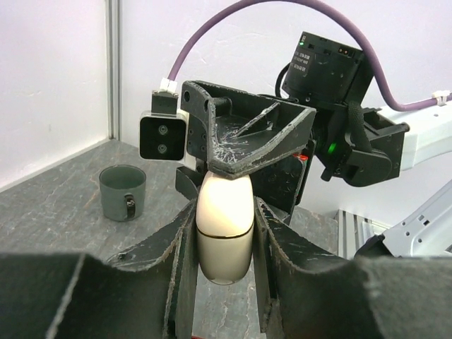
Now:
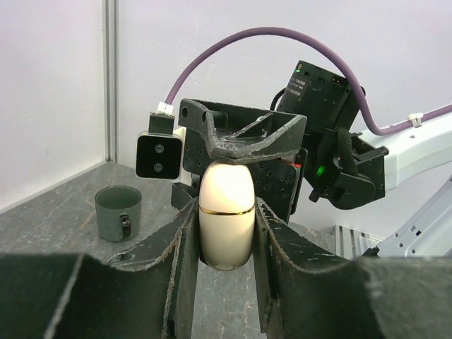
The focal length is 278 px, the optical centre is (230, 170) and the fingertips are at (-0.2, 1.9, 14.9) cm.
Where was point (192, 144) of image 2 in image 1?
[196, 128]
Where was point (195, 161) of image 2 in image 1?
[199, 146]
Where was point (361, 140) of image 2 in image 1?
[379, 115]
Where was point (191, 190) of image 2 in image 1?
[195, 175]
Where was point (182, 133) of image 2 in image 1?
[186, 115]
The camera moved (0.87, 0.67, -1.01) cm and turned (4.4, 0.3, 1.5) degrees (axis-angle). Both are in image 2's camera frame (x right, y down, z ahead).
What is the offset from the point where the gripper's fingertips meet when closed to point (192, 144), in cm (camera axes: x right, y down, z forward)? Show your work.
In image 1: (196, 128)
Lens distortion: small
With the camera's turn undone = (196, 128) rotated by (-4.4, -0.3, -1.5) degrees = (194, 151)
Disparity in y = 151 - 144 = 7 px, too small to triangulate
Estimated depth: about 23.2 cm
Right of the camera = (x - centre x) * depth / focal length = (192 - 230) * 23.2 / 278 = -3.2 cm
Down from the camera = (y - centre y) * depth / focal length = (144 - 170) * 23.2 / 278 = -2.2 cm
From the fingertips = (right, down, depth) - fingertips = (-3.2, -2.2, 23.2) - (-0.2, 1.9, 14.9) = (-3.0, -4.1, 8.3) cm
Between the fingers? no
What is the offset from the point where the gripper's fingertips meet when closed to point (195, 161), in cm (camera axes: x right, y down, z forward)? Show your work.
In image 1: (199, 146)
Lens distortion: small
With the camera's turn undone = (199, 146) rotated by (-4.4, -0.3, -1.5) degrees = (197, 168)
Disparity in y = 168 - 161 = 7 px, too small to triangulate
Estimated depth: about 23.3 cm
Right of the camera = (x - centre x) * depth / focal length = (195 - 230) * 23.3 / 278 = -2.9 cm
Down from the camera = (y - centre y) * depth / focal length = (161 - 170) * 23.3 / 278 = -0.8 cm
From the fingertips = (right, down, depth) - fingertips = (-2.9, -0.8, 23.3) - (-0.2, 1.9, 14.9) = (-2.7, -2.7, 8.4) cm
Between the fingers? no
